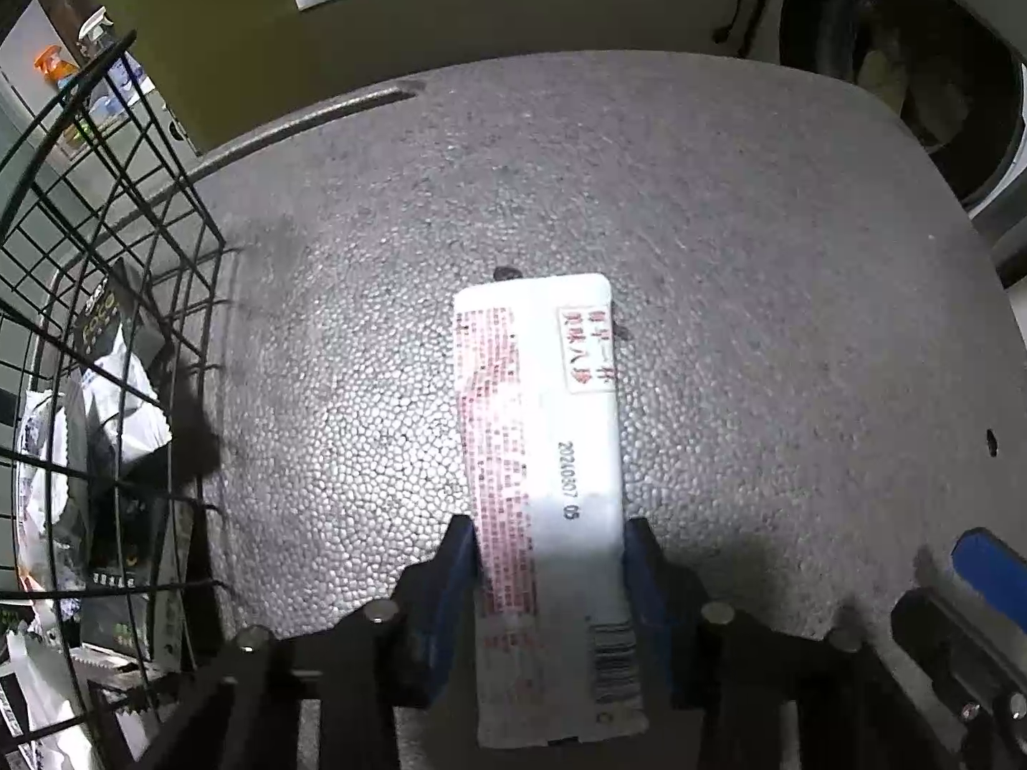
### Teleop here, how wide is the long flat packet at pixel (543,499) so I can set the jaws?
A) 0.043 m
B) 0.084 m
A

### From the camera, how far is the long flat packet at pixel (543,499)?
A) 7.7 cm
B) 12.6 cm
B

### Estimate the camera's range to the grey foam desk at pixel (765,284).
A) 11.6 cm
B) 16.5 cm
B

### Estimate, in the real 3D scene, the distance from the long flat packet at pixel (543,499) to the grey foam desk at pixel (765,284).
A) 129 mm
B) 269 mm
A

